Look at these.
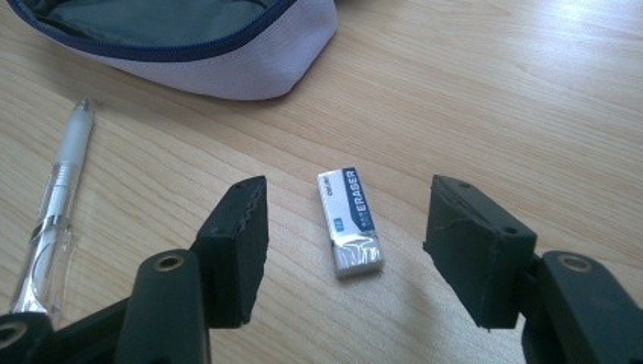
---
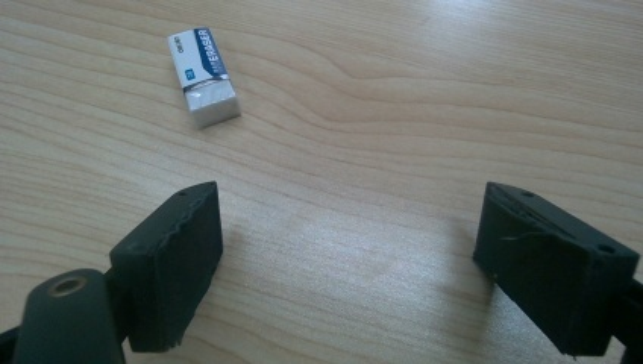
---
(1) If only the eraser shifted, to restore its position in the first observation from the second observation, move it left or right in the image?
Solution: Right
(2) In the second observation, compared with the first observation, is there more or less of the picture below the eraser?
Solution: More
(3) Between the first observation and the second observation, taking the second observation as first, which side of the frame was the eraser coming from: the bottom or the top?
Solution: The top
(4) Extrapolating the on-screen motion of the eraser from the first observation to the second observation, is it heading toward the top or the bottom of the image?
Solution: The top
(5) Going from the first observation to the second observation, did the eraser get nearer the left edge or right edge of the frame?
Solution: Left edge
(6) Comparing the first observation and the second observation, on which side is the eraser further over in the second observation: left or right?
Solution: Left
